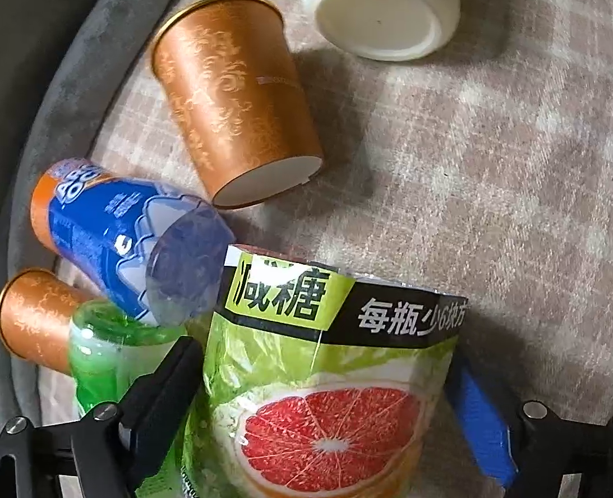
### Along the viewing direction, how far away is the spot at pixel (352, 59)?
~16.6 centimeters.

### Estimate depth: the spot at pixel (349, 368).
~6.9 centimeters.

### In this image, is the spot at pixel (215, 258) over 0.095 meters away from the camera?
Yes.

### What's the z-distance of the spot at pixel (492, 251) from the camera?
~13.4 centimeters.

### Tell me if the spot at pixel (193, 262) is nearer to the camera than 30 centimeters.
Yes.

